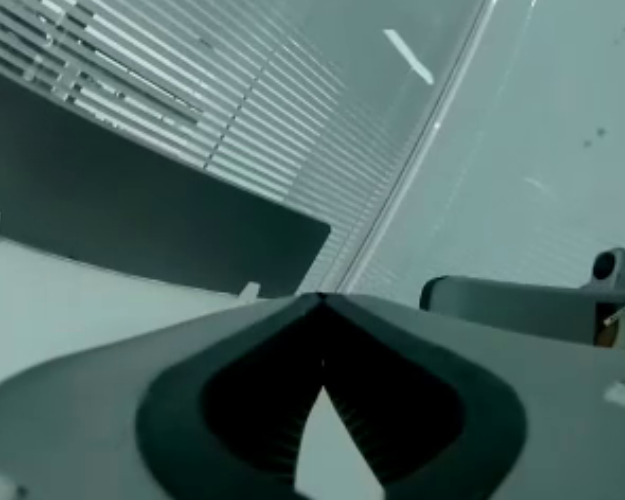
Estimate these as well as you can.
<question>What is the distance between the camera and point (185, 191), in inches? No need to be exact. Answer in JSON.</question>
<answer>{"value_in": 22}</answer>
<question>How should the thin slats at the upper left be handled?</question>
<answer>Gently, so they don't bend</answer>
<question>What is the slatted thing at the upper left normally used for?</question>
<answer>Blocking or controlling light</answer>
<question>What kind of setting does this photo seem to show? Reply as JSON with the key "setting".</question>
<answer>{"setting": "indoors"}</answer>
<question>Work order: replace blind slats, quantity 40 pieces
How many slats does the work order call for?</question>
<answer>40 pieces</answer>
